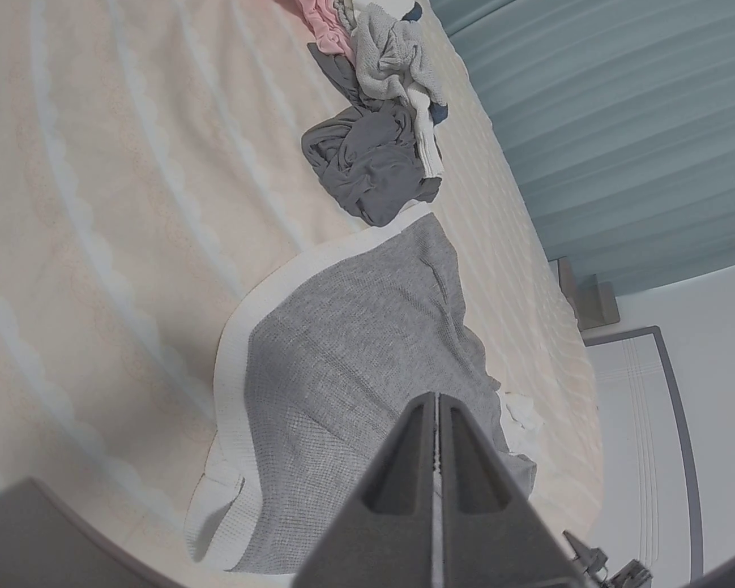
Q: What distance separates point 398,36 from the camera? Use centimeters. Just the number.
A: 29.0
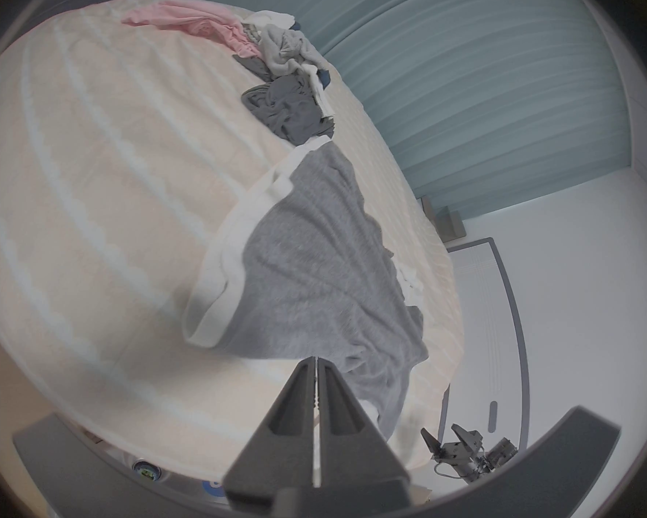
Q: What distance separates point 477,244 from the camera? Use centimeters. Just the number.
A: 133.2
